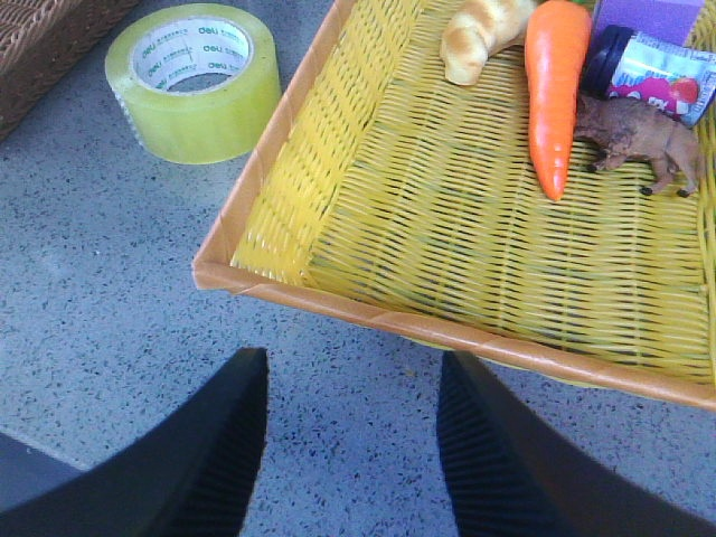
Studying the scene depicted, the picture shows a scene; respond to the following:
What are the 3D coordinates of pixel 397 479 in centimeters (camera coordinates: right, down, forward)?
(2.1, 10.8, 26.7)

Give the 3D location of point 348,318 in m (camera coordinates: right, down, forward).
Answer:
(-0.002, 0.026, 0.229)

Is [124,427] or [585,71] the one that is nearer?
[124,427]

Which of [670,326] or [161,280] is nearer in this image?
[670,326]

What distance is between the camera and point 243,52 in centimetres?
38.7

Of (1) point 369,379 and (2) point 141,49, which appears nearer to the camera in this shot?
(1) point 369,379

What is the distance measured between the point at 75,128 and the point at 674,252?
1.298ft

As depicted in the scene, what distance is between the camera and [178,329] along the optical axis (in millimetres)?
312

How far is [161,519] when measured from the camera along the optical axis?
0.058 metres

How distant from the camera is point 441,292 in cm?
30.0

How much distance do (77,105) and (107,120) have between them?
0.027m

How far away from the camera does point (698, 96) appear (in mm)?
349

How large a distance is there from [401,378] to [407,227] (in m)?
0.089

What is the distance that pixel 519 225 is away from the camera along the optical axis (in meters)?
0.327

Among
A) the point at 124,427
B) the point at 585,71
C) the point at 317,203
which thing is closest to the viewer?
the point at 124,427

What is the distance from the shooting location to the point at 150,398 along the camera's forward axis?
0.292 meters

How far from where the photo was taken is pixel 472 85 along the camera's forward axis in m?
0.397

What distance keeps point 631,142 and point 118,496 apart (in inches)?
13.96

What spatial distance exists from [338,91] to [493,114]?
11.5 centimetres

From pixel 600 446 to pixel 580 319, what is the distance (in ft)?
0.206

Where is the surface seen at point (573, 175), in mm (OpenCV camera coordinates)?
(139, -51, 351)

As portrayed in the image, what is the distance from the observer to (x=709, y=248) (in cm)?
31.4

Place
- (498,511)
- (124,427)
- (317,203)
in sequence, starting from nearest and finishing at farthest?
(498,511)
(124,427)
(317,203)
